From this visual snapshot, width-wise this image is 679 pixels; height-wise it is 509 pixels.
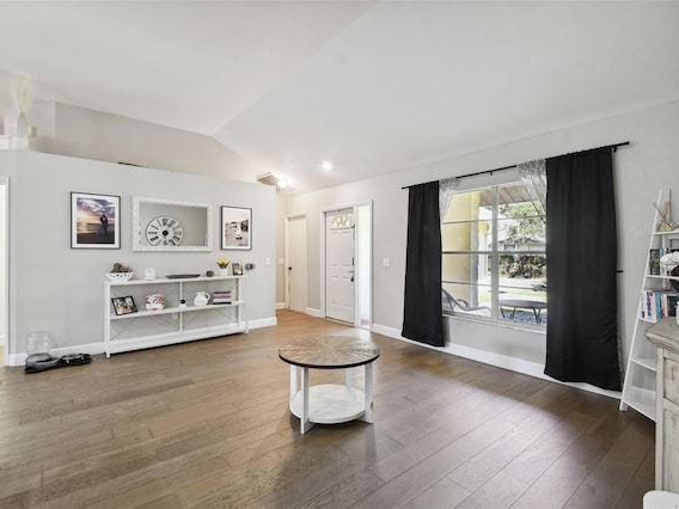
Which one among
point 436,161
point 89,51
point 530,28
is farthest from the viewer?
point 436,161

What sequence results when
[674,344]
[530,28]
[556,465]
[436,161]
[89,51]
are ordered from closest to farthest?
[674,344], [556,465], [530,28], [89,51], [436,161]

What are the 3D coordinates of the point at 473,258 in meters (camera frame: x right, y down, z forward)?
(1.70, 0.05, 4.17)

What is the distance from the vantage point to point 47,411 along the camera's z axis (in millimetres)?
2705

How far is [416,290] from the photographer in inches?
181

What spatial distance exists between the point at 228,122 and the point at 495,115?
3.83 m

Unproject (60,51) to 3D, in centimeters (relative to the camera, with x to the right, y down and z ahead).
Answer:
(-281, -204, 333)

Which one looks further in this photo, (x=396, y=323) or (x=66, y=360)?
(x=396, y=323)

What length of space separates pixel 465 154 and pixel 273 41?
2555 millimetres

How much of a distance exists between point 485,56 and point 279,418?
11.4 feet

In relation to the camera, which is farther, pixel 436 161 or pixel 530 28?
pixel 436 161

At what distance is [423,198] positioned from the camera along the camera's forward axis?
4519mm

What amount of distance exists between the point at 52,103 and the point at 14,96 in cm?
44

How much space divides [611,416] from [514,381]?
82 cm

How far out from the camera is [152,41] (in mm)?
3128

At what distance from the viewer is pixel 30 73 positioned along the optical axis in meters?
3.72

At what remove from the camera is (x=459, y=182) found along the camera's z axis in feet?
13.9

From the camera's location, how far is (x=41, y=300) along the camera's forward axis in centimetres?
394

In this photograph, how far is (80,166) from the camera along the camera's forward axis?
4185mm

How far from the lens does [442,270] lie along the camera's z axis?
14.6 ft

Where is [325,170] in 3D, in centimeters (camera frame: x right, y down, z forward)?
(-23, -146, 570)

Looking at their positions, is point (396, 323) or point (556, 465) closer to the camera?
point (556, 465)

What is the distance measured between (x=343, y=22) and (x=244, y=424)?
3.44m
